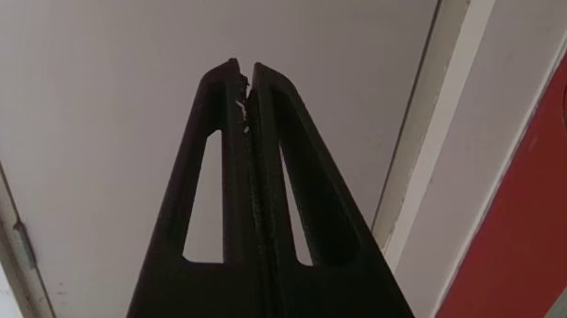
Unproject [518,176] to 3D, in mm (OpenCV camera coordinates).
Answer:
(265, 18, 744)

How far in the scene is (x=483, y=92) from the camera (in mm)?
683

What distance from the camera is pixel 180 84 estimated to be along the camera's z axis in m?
0.664

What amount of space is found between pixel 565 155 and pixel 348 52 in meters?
0.238

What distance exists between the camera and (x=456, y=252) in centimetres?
89.6

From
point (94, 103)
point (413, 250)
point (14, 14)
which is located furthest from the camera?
point (413, 250)

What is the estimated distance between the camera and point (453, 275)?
935 mm

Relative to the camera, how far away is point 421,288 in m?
0.966

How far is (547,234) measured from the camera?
69.4 centimetres

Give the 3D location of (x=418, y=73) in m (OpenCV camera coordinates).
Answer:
(0.148, -0.097, 0.702)

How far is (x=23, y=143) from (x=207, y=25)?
28.0 cm

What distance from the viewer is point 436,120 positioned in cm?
74.1

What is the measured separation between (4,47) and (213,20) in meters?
0.224

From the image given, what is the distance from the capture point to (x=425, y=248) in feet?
2.919

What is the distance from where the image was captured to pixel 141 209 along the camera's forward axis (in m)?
0.821

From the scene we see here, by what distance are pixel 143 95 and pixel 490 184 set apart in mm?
438

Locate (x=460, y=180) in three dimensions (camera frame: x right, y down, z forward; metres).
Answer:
(0.213, 0.024, 0.786)

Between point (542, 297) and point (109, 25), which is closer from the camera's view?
point (109, 25)

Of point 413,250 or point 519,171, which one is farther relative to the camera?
point 413,250

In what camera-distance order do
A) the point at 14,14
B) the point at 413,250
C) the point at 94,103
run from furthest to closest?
1. the point at 413,250
2. the point at 94,103
3. the point at 14,14

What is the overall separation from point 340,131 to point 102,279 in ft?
1.500

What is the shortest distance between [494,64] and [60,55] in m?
0.454

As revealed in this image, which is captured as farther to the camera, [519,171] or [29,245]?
[29,245]
